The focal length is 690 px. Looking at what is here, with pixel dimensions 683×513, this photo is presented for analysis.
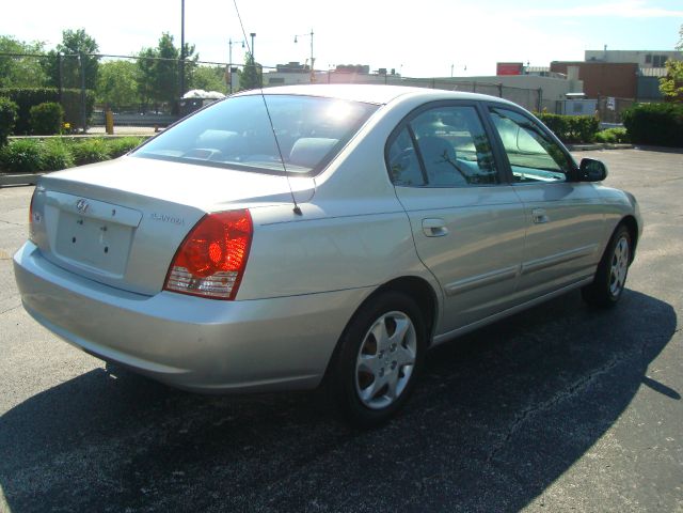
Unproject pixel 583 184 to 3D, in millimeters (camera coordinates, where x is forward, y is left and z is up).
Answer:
(5035, -1766, 526)

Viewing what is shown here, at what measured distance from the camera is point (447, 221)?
12.0 feet

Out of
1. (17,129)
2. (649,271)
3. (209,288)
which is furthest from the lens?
(17,129)

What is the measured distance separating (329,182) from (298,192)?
190 millimetres

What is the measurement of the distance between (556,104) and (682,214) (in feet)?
117

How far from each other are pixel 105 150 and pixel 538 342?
12.4m

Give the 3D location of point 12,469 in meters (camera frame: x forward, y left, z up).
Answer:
(2.96, 1.41, -0.91)

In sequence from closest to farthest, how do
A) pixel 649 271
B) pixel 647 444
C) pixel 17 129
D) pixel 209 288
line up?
pixel 209 288, pixel 647 444, pixel 649 271, pixel 17 129

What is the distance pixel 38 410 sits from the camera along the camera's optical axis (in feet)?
11.5

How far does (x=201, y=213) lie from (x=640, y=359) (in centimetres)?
320

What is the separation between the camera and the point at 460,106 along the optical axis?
4.13 meters

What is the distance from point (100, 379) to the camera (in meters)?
3.90

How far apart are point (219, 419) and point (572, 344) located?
2588 millimetres

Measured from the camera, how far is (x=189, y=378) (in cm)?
283

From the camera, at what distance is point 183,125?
13.7 ft

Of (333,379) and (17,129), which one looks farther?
(17,129)

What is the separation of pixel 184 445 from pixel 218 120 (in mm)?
1842

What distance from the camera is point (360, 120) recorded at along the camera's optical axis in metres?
3.52

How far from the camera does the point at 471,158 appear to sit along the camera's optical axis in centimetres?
409

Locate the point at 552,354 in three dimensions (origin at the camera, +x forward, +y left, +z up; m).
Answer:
(4.60, -1.41, -0.65)

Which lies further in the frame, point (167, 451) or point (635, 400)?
point (635, 400)

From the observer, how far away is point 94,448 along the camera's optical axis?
3.15 metres

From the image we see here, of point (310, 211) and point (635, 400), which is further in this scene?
point (635, 400)
